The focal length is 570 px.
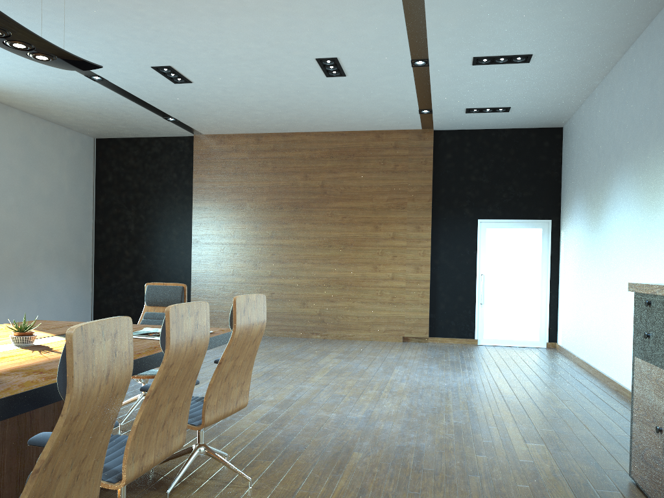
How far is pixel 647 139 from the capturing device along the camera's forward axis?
556cm

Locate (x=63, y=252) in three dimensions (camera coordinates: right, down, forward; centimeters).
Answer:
(-487, -42, 1042)

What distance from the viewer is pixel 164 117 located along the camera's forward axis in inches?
376

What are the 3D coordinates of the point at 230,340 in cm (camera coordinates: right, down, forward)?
(-56, 36, 315)

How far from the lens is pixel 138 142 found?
36.4 ft

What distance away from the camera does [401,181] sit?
10036 millimetres

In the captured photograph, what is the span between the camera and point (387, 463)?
12.4 feet

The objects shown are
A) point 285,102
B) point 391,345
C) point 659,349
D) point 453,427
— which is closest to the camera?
point 659,349

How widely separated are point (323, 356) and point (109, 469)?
19.2ft

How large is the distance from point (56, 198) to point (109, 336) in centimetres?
960

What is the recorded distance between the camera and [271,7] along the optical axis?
5.39 meters

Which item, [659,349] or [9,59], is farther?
[9,59]

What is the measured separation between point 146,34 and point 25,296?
5445 mm

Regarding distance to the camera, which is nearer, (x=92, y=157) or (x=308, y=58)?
(x=308, y=58)

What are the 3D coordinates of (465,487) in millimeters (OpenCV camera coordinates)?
(795, 1258, 3413)

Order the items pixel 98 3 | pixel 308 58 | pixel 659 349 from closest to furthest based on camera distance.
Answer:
pixel 659 349
pixel 98 3
pixel 308 58

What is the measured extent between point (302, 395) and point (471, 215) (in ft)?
17.8

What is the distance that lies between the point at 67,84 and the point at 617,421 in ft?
25.6

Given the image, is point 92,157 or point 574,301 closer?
point 574,301

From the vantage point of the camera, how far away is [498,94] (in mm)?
7922

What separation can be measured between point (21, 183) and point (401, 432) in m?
7.89

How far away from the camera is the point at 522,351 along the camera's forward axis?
920 centimetres

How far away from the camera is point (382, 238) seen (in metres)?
10.1
